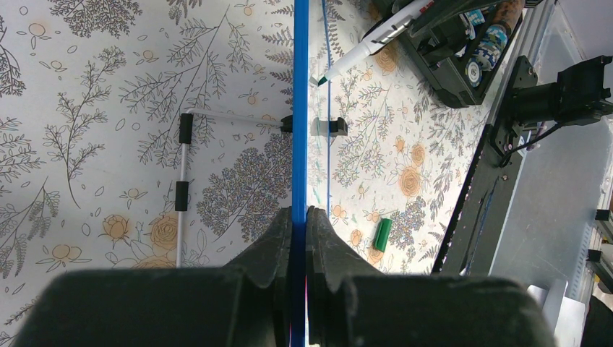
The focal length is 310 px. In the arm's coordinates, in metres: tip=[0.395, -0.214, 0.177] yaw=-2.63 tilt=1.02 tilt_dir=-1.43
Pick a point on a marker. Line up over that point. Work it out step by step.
Marker: pixel (395, 25)
Going straight down, the gripper lands at: (217, 202)
Error right in the picture ≈ 0.052 m
Error up in the picture ≈ 0.104 m
Picture right, in the arm's axes = (cos(yaw), sin(yaw)) = (cos(-2.63), sin(-2.63)) = (-0.872, -0.490)
Picture up, in the arm's axes = (-sin(yaw), cos(yaw)) = (0.490, -0.872)
Move = error right × picture right + error up × picture up = 0.052 × (-0.872, -0.490) + 0.104 × (0.490, -0.872) = (0.006, -0.116) m
New position = tip + move = (0.395, -0.214) + (0.006, -0.116) = (0.401, -0.330) m
Length of the move = √(0.006² + (-0.116)²) = 0.116 m
Already lined up (within 0.02 m)? 0.116 ≥ 0.02, so no
